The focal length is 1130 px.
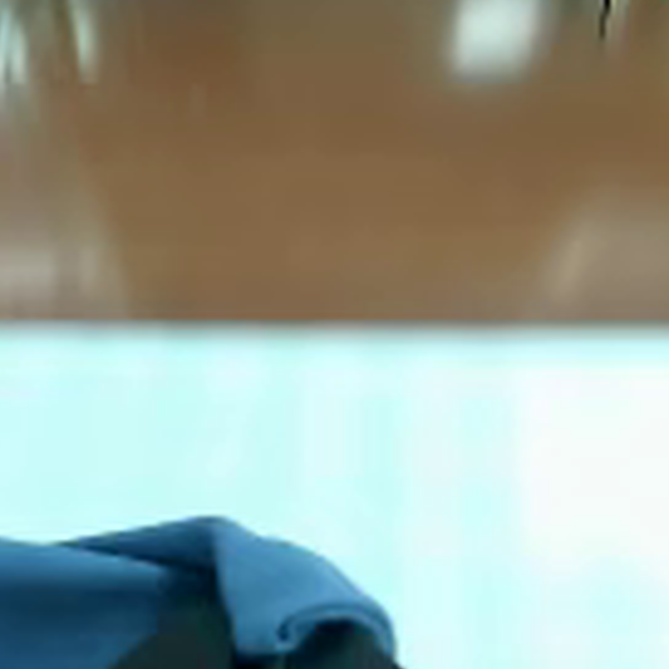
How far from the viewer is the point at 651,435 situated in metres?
0.794

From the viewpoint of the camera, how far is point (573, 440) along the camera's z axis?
2.602 ft

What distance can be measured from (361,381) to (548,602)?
0.716ft

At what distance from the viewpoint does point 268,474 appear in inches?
30.99

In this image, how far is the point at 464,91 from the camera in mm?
1036

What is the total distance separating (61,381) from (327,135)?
32.8 cm

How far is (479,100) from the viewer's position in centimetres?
102.5

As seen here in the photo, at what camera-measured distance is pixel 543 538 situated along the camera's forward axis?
0.741 metres

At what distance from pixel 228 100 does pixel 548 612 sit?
562mm

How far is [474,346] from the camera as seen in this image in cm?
84.8

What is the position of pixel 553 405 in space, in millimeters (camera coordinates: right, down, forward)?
(154, 51, 812)

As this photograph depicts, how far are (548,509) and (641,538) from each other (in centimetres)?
6.0

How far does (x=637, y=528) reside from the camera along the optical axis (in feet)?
2.443

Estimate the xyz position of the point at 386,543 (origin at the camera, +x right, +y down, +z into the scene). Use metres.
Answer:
(0.034, 0.138, 0.742)

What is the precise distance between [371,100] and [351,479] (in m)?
0.399

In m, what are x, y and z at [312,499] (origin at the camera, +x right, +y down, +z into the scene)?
(-0.015, 0.113, 0.770)

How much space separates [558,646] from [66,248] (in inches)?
19.81

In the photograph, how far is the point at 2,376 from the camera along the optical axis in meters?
0.857
